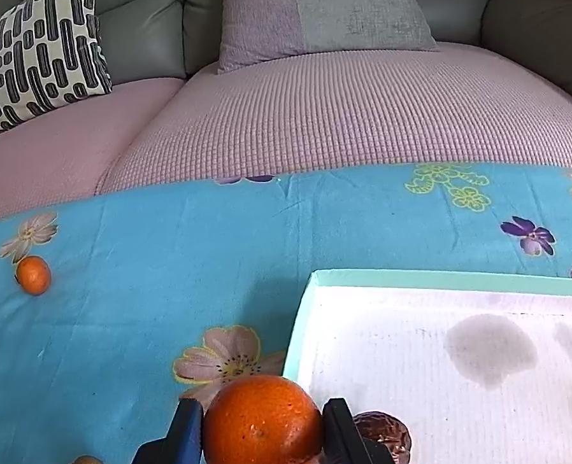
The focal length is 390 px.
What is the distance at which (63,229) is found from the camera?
14.58 inches

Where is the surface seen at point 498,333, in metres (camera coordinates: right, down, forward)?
(0.133, 0.056, 0.211)

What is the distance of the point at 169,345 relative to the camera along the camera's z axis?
0.799 ft

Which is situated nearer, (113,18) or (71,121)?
(71,121)

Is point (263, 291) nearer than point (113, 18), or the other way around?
point (263, 291)

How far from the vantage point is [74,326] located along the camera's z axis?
267 millimetres

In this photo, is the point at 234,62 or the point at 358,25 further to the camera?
the point at 234,62

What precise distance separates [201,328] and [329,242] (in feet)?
0.374

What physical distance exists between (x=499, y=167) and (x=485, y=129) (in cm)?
8.7

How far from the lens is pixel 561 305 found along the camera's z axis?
20.9 centimetres

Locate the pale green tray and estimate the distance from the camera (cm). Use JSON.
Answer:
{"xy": [483, 279], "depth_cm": 21.5}

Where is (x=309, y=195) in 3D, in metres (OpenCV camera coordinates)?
(0.021, -0.033, 0.345)

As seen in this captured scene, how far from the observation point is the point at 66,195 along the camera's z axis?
494 millimetres

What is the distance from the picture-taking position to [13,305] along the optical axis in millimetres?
298

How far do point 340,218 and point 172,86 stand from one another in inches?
27.95

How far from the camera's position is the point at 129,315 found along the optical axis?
0.882 feet

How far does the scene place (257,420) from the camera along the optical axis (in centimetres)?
10.2

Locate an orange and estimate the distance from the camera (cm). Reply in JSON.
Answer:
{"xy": [262, 434], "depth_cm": 10.0}

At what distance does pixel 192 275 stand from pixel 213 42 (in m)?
0.749
